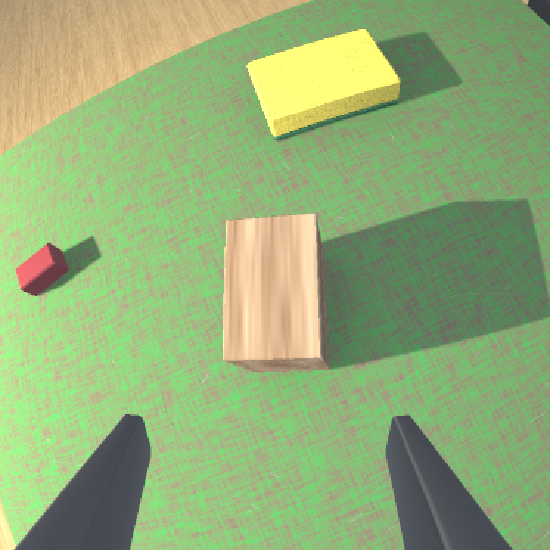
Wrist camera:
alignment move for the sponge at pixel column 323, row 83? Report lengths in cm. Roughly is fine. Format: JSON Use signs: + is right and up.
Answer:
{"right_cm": 4, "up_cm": 10}
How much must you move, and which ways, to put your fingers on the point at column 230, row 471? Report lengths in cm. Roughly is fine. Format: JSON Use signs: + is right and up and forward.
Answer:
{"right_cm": -3, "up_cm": -13, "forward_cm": 10}
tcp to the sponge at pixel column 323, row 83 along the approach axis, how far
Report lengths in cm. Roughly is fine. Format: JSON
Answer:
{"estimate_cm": 25}
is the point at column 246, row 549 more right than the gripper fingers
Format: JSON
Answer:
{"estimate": false}
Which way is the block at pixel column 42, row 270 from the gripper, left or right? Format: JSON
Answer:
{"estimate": "left"}
